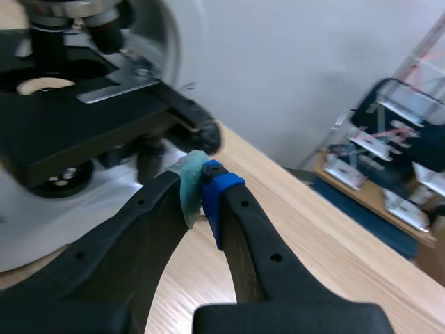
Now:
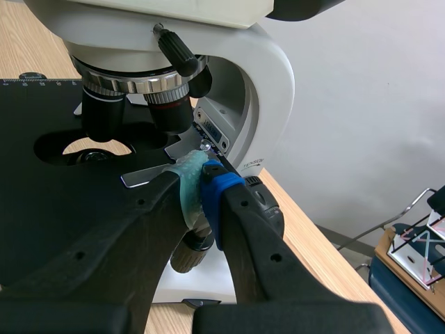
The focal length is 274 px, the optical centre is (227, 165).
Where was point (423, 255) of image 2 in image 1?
[350, 165]
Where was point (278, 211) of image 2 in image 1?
[216, 122]
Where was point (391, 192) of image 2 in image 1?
[322, 120]
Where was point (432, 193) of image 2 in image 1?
[353, 112]
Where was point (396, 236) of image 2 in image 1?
[330, 155]
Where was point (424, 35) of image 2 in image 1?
out of view
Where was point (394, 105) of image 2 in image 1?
[310, 39]
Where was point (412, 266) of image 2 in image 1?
[345, 175]
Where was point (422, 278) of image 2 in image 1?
[353, 183]
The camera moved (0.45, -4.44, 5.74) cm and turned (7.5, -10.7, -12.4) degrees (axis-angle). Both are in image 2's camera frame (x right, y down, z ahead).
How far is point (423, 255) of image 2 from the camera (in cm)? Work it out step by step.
Match in image 1: (350, 165)
Lens distortion: too large to triangulate
Depth ≈ 100.6 cm
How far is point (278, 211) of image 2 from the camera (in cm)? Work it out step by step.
Match in image 1: (216, 122)
Lens distortion: small
Corrected for the turn = (216, 122) rotated by (-7.5, 10.7, 12.4) degrees = (273, 162)
Parallax in y = 162 − 211 = -49 px
Pixels from centre = 162 − 165 = -3 px
Depth = (focal length × move down − pixels from centre × move ahead) / parallax = (274 × (-4.44) − (-3) × 5.74) / (-49) = (-1216.56 − (-17.22)) / (-49) = -1199.34 / (-49) = 24.5 cm
